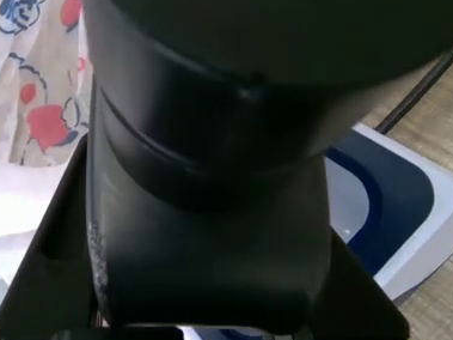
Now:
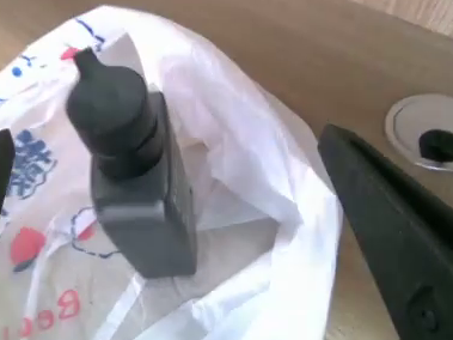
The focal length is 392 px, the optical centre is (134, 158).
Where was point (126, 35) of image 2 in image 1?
out of view
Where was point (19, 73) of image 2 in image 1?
out of view
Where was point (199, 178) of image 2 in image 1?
out of view
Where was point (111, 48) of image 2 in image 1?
out of view
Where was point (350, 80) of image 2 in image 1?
out of view
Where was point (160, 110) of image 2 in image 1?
out of view
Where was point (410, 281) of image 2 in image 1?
on the gripper
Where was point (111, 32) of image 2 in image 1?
out of view
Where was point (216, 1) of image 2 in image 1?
out of view
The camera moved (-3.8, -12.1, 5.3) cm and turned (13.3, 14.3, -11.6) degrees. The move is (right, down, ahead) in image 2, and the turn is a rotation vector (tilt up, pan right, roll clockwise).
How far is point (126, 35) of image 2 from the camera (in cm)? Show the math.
Match in image 1: out of view, so can't triangulate
Estimated depth ≈ 21.1 cm
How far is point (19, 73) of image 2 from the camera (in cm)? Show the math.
Match in image 1: out of view, so can't triangulate
Estimated depth ≈ 21.8 cm
